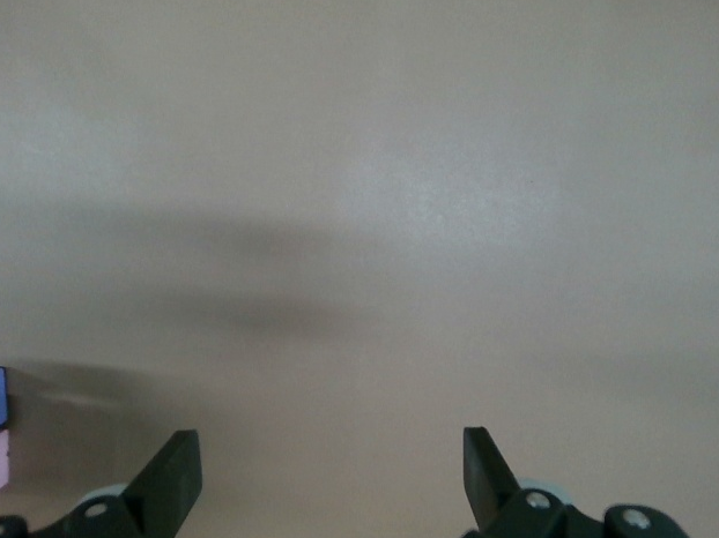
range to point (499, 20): 42.8 cm.
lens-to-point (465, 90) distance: 43.6 cm.
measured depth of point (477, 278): 45.7 cm.
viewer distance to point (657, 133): 43.9 cm.
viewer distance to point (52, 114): 43.9 cm.
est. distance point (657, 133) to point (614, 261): 13.2 cm.
